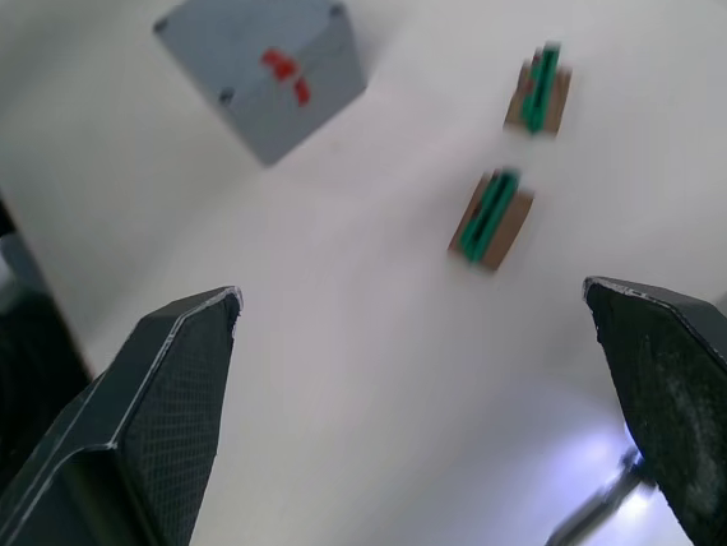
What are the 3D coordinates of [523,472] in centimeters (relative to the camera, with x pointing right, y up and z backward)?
(6.4, -7.9, -19.7)

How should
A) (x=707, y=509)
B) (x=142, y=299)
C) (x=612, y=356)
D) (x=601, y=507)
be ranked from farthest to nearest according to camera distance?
(x=142, y=299)
(x=601, y=507)
(x=612, y=356)
(x=707, y=509)

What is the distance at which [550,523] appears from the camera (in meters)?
0.190

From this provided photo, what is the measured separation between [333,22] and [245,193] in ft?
0.322

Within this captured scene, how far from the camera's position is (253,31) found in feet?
0.728

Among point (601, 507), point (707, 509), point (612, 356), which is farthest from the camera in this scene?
point (601, 507)

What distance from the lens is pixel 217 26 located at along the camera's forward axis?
22.4 centimetres

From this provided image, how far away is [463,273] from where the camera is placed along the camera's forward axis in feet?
0.750

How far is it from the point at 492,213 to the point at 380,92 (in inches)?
3.95

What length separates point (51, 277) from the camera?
0.285 metres

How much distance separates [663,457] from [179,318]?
79 mm

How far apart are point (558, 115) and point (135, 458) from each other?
0.800 ft

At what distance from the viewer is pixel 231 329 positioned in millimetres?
102

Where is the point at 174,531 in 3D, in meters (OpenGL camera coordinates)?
(-0.026, -0.036, -0.070)

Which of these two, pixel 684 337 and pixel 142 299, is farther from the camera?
pixel 142 299

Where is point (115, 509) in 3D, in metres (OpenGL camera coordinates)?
(-0.030, -0.029, -0.062)

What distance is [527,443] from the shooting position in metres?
0.200

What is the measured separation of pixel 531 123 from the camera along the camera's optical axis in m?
0.245

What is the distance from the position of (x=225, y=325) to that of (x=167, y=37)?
0.601 feet

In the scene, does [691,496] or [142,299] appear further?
[142,299]

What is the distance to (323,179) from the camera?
0.264 meters

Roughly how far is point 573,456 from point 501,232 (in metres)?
0.099

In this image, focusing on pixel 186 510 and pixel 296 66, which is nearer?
pixel 186 510
